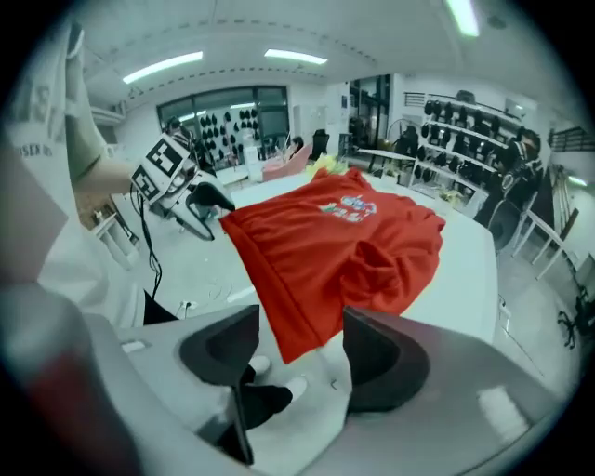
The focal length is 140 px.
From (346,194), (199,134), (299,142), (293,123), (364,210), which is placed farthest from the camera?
(293,123)

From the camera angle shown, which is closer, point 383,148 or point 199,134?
point 199,134

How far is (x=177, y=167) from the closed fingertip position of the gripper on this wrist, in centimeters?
26.6

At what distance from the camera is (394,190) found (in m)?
0.457

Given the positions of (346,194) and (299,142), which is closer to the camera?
(346,194)

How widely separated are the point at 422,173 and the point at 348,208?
2.861 metres

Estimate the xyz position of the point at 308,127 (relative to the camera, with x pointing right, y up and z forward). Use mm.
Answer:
(311, 3104, 3339)

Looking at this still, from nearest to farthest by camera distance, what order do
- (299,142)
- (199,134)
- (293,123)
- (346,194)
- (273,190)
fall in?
(346,194), (273,190), (299,142), (199,134), (293,123)

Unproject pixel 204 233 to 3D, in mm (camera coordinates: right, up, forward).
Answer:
(-167, 9, 229)

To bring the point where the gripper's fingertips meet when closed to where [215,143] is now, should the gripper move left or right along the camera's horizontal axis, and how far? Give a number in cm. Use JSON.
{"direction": "left", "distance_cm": 218.4}

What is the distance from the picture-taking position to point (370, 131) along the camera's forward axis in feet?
16.164

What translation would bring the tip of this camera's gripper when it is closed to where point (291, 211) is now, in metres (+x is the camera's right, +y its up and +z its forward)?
(-0.006, 0.117, 0.219)

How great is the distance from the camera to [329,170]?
546 mm

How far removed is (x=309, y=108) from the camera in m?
3.034

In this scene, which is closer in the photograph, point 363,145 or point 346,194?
point 346,194

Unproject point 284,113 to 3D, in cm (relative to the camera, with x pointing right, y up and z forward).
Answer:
(-36.4, 375.8, 341.1)

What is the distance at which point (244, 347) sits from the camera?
0.251 ft

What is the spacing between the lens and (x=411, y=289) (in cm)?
17.0

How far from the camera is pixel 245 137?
9.595 feet

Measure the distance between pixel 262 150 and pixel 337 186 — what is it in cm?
427.7

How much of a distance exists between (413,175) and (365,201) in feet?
9.341

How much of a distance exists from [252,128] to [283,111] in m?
1.111

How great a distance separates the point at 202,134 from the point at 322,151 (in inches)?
127.36

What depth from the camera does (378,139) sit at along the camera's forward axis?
5.387 metres

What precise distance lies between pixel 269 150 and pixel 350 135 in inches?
117.52

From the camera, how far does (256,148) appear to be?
10.323 ft
